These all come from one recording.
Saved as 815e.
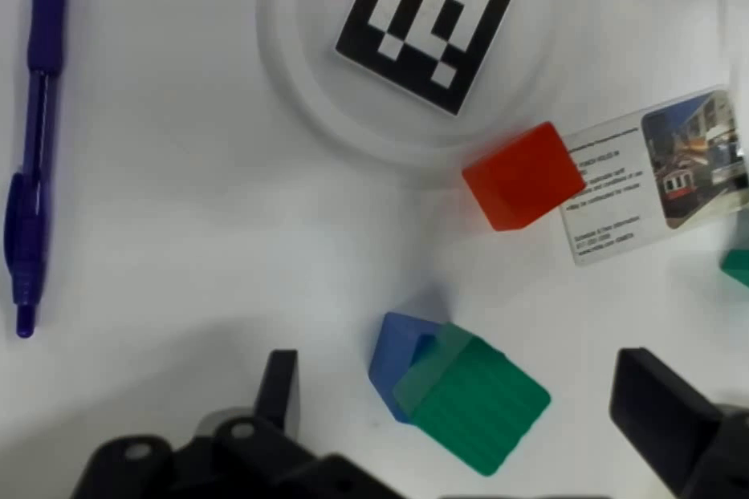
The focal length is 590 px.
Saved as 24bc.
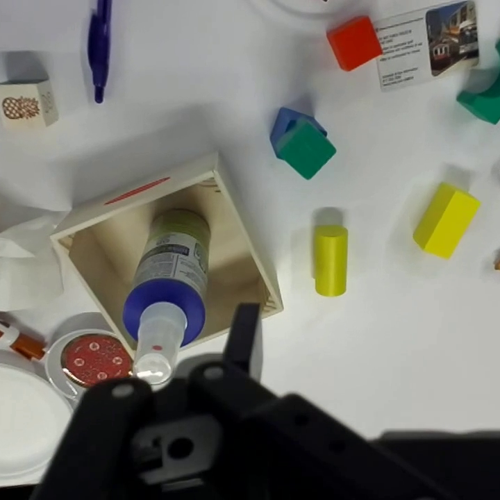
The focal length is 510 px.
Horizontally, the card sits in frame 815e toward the right.
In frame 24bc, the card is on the right.
